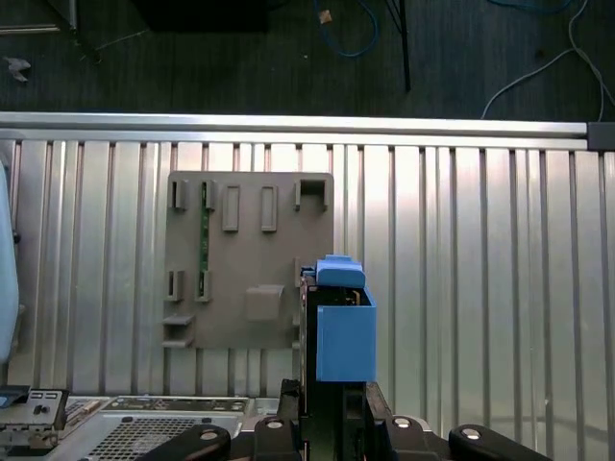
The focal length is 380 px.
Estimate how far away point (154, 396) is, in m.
0.46
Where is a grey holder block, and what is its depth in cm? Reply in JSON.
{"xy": [263, 298], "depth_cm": 32.8}
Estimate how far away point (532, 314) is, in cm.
47.5
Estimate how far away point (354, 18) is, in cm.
135.3
